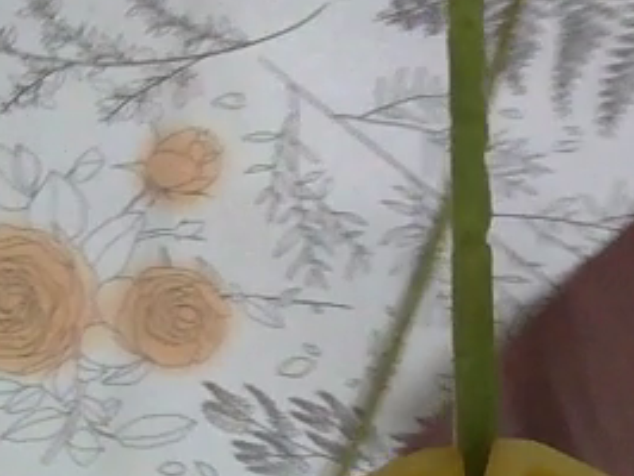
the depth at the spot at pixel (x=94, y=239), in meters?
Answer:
approximately 0.252 meters
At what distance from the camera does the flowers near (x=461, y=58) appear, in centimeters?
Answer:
approximately 23.2 centimeters
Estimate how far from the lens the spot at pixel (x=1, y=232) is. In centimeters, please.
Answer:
approximately 25.5 centimeters
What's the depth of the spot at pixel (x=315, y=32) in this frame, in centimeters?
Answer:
approximately 23.6 centimeters
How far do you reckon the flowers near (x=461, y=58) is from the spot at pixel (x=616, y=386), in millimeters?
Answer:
approximately 94 millimeters
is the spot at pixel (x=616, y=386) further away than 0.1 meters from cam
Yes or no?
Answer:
yes
